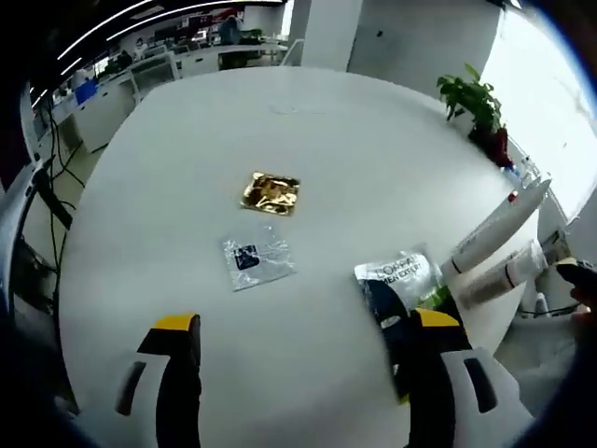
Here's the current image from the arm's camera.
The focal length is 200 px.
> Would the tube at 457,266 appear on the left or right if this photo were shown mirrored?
left
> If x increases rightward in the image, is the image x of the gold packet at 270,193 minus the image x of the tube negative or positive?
negative
